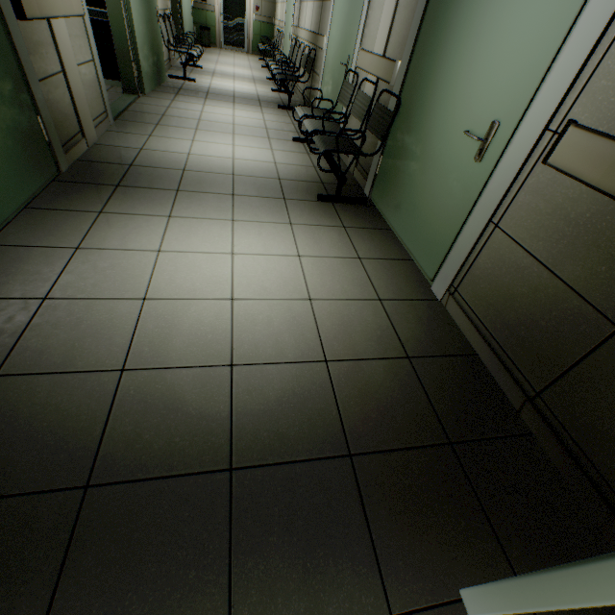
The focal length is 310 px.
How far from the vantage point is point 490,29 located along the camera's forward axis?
1.80 m

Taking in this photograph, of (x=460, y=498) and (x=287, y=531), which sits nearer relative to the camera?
(x=287, y=531)

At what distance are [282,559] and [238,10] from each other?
16.0m

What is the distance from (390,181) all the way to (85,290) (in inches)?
104

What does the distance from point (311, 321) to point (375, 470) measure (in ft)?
2.89

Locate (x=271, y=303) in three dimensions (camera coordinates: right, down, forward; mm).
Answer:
(-229, -27, 1950)

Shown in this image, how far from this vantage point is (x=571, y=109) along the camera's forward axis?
1.39m

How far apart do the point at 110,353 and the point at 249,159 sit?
3034 millimetres

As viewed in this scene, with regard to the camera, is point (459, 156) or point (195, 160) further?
point (195, 160)

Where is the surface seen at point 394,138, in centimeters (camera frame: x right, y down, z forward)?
(82, -158, 289)

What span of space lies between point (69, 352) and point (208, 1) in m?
14.9

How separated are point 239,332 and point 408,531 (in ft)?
3.89

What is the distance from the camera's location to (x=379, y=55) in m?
3.14

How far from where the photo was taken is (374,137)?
3357 millimetres

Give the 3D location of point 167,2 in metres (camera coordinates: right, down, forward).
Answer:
(-3.15, -6.87, 6.93)

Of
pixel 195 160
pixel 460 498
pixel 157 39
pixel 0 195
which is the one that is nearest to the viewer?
pixel 460 498

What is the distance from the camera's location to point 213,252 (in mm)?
2248

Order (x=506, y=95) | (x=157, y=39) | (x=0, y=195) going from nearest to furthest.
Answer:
1. (x=506, y=95)
2. (x=0, y=195)
3. (x=157, y=39)

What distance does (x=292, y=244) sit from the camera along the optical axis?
98.0 inches

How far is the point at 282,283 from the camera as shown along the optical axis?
2107 millimetres

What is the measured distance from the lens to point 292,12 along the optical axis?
7922 millimetres

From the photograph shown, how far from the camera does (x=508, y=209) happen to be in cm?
171

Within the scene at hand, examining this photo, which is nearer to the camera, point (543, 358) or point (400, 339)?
point (543, 358)
